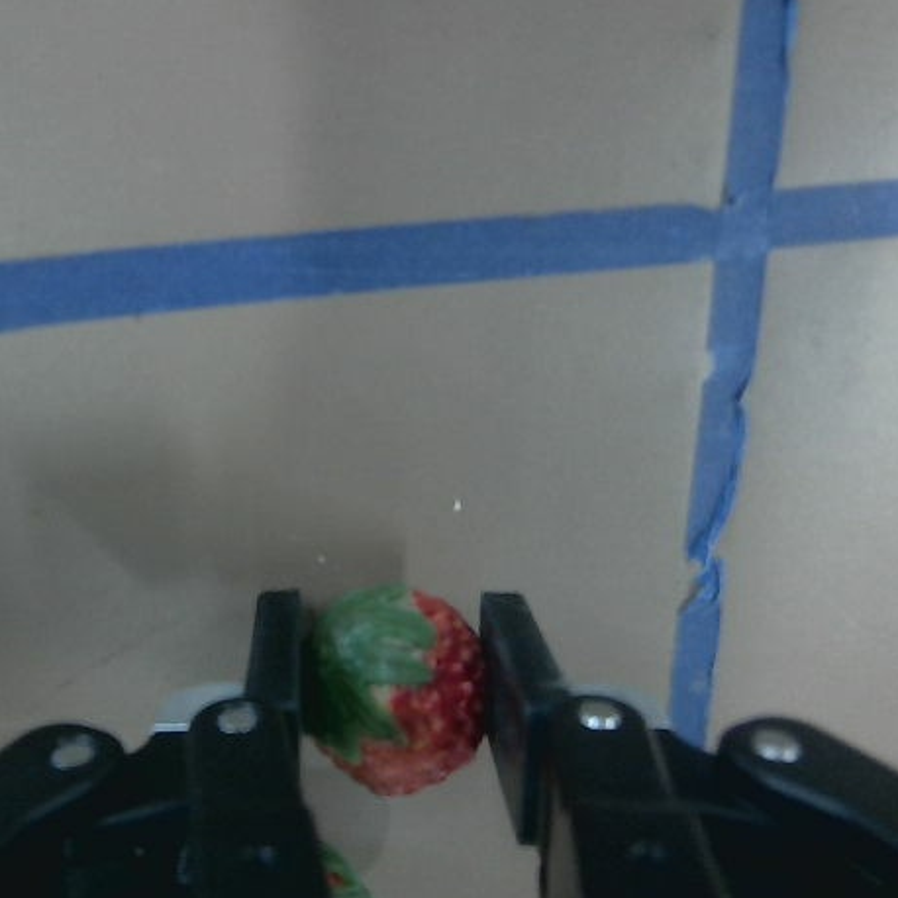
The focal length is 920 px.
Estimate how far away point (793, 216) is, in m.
0.152
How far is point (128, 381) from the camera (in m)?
0.136
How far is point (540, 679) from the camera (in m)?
0.125
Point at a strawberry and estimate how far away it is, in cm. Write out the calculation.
Location: (397, 669)
Edge pixels: (390, 795), (397, 585)
Size in the image = √((397 − 390)² + (795 − 585)²) = 210 px
Real size ≈ 3.2 cm
Depth = focal length × real size ÷ size in the image = 920 × 3.2 ÷ 210 = 14.0 cm
